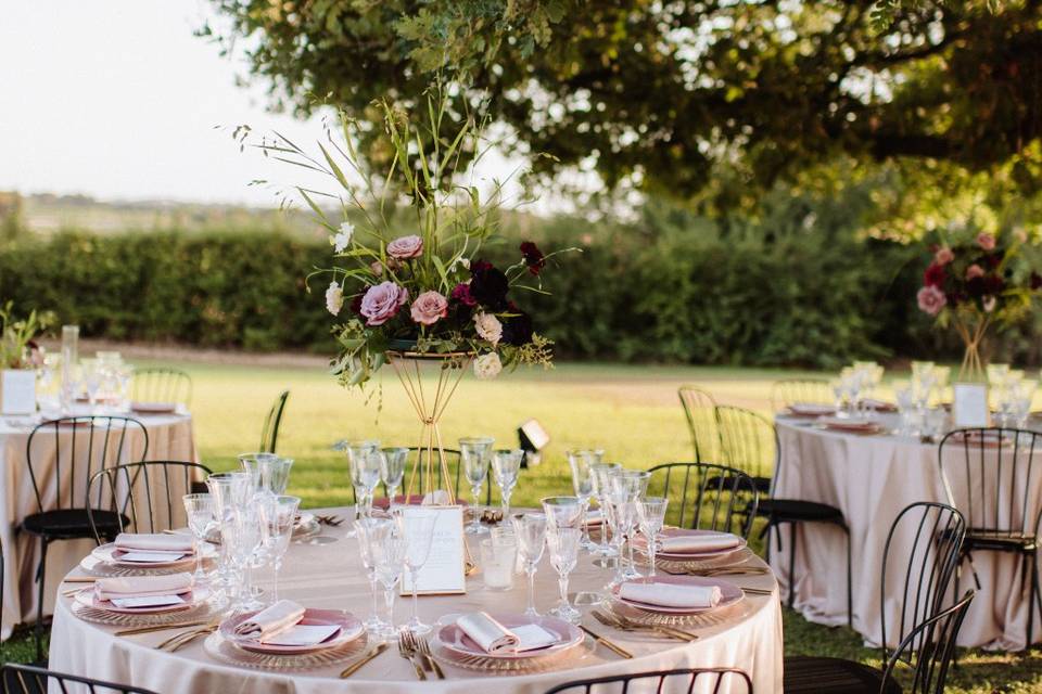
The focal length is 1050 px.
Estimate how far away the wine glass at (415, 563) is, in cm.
239.6
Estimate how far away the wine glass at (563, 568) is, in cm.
240.6
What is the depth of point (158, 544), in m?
2.951
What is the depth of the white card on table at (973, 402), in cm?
534.0
